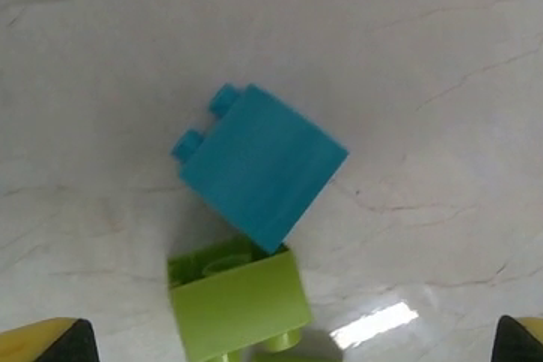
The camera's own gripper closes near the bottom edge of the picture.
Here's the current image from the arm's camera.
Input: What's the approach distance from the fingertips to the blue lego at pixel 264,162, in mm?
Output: About 58 mm, forward only.
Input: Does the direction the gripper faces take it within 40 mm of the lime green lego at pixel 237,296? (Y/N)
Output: Y
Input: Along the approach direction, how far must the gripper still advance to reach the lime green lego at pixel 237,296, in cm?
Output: Something like 4.0 cm.
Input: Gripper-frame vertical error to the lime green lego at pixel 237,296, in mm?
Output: It's 25 mm down in the gripper's frame.
